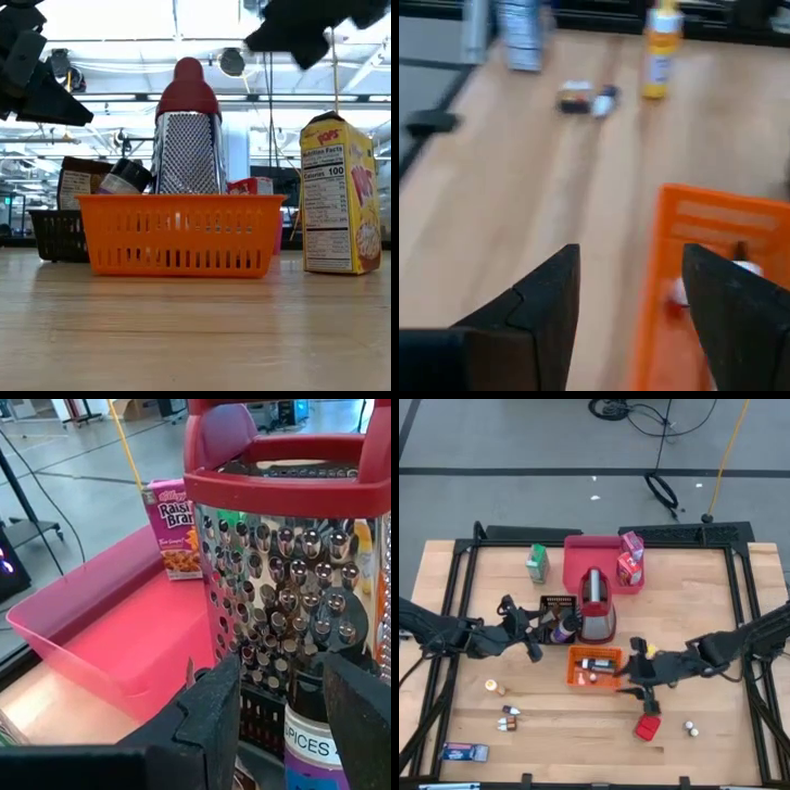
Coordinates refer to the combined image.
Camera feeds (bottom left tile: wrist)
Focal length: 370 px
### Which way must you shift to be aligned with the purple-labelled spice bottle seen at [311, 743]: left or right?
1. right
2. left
1. right

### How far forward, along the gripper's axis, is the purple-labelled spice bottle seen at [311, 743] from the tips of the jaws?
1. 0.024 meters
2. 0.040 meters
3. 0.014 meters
2. 0.040 meters

